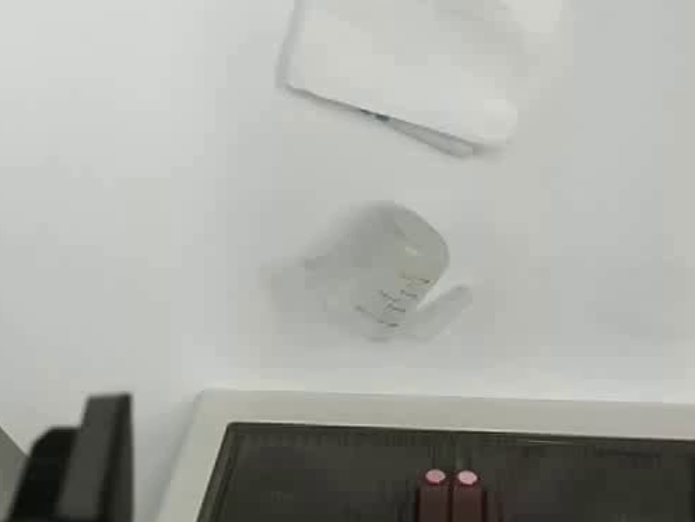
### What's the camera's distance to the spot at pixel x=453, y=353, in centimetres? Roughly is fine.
The camera is 91 cm from the spot at pixel x=453, y=353.

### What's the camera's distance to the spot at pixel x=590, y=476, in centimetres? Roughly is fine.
The camera is 84 cm from the spot at pixel x=590, y=476.

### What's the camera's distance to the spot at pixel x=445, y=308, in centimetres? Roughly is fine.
The camera is 88 cm from the spot at pixel x=445, y=308.

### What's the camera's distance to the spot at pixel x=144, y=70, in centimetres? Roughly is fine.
The camera is 80 cm from the spot at pixel x=144, y=70.

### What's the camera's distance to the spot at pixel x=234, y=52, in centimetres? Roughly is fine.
The camera is 79 cm from the spot at pixel x=234, y=52.

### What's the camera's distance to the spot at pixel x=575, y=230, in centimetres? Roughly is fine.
The camera is 83 cm from the spot at pixel x=575, y=230.

